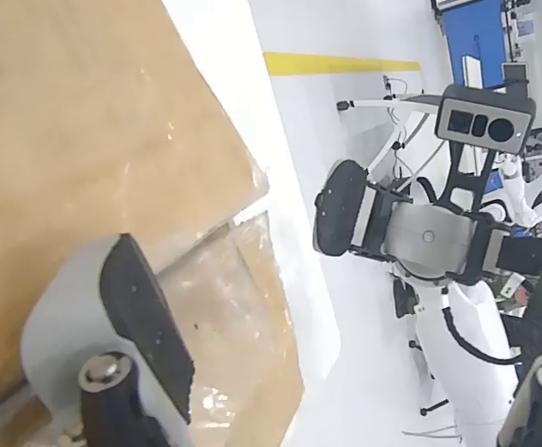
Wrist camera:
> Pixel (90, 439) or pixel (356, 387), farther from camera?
Pixel (356, 387)
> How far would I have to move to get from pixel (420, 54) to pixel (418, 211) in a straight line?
473 cm
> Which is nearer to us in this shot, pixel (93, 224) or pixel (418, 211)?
Pixel (93, 224)
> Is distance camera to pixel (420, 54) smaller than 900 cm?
Yes
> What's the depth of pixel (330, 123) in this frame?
228 cm
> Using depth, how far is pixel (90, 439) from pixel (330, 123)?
232 cm
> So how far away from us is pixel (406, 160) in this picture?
320 cm
